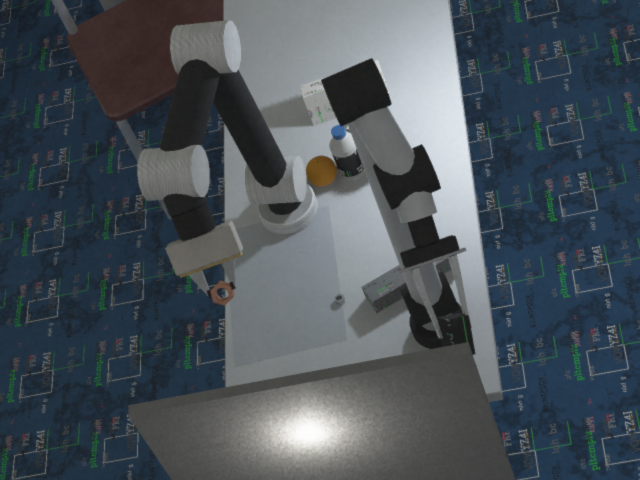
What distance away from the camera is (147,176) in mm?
2915

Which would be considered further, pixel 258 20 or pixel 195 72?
pixel 258 20

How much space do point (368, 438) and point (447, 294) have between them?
0.447m

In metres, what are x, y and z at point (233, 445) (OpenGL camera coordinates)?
(-0.144, -0.341, -2.678)

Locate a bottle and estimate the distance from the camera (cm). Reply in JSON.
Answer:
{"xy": [345, 154], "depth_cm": 336.3}

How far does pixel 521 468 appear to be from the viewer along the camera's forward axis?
387.5cm

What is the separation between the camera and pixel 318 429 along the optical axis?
2.650m

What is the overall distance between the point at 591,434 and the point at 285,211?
1034mm

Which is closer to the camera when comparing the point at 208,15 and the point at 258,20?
the point at 258,20

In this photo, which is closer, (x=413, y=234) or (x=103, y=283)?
(x=413, y=234)

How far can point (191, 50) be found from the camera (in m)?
2.941

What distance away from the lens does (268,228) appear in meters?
3.396

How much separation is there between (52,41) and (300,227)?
2.179 metres

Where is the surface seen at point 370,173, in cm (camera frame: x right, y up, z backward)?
(8.5, 11.1, -270.1)

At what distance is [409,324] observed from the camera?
3.125 meters

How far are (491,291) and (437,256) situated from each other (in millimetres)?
1576

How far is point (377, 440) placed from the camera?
2.684 m

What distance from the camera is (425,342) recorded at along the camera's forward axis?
309.9 cm
